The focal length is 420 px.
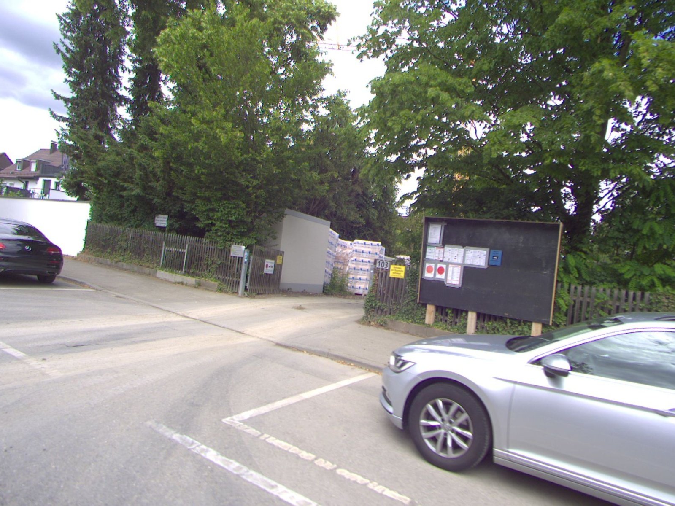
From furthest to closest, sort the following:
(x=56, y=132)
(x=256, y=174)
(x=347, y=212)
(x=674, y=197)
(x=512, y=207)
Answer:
(x=347, y=212), (x=56, y=132), (x=256, y=174), (x=512, y=207), (x=674, y=197)

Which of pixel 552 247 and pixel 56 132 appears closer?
pixel 552 247

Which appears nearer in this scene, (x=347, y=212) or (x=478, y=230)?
(x=478, y=230)

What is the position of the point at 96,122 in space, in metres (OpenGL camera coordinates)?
(-11.04, 5.78, -19.81)

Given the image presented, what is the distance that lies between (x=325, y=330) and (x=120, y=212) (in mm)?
10587

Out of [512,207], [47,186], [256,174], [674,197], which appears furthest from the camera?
[47,186]

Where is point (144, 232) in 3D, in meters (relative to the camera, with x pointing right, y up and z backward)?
(-6.53, 0.67, -14.50)

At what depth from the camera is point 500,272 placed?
25.0ft

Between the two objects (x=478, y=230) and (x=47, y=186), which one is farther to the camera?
(x=47, y=186)

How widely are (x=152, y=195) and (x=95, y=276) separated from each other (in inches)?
127

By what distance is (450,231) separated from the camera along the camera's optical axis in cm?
825

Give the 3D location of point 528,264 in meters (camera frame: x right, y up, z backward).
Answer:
(3.44, -0.19, -7.35)

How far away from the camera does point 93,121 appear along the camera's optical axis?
1976 centimetres

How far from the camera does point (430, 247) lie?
8.50 meters

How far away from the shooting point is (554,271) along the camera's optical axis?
7078 millimetres

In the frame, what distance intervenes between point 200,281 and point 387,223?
70.3 feet

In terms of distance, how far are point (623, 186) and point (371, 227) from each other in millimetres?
23060

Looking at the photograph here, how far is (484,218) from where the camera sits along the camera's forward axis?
8.04 m

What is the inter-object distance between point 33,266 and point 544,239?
1067cm

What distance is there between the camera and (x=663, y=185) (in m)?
6.76

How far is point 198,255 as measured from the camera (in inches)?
605

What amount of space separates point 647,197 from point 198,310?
900 cm

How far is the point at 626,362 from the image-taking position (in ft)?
12.7
